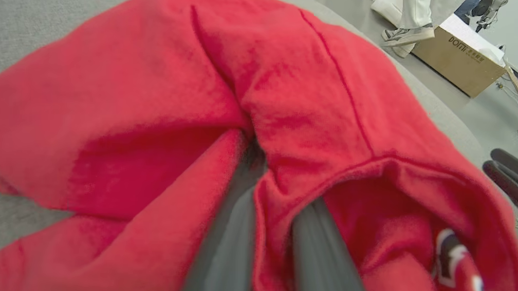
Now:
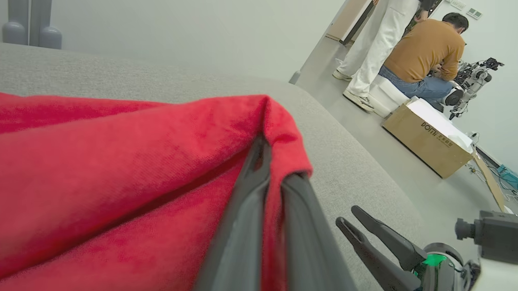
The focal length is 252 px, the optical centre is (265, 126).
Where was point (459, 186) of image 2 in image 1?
[487, 104]
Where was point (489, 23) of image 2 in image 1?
out of view
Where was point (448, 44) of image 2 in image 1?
out of view
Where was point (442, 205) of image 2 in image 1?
[472, 126]
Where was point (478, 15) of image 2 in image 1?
out of view
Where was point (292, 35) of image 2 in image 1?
out of view
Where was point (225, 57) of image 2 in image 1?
out of view
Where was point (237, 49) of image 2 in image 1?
out of view
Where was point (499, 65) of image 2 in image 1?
out of view
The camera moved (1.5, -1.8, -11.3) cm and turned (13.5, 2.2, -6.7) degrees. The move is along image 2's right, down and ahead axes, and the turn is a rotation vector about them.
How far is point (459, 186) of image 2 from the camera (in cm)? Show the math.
In image 1: (487, 104)
Lens distortion: too large to triangulate
Depth ≈ 185.6 cm
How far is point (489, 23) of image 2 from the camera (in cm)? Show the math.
In image 1: out of view, so can't triangulate
Depth ≈ 298.2 cm
